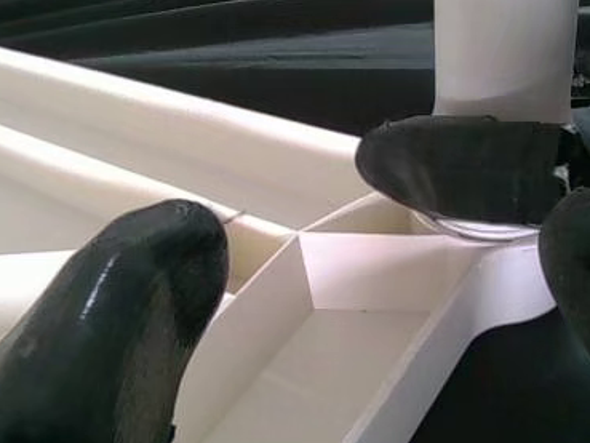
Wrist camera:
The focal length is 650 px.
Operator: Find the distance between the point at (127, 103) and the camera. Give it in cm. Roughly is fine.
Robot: Roughly 32 cm.
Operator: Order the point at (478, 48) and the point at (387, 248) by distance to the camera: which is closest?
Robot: The nearer one is the point at (478, 48).
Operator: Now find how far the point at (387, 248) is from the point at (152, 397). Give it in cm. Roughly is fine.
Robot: I'd say 13 cm.
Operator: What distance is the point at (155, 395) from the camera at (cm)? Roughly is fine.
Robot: About 8 cm from the camera.
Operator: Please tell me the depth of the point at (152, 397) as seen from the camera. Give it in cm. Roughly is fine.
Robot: Its depth is about 7 cm.
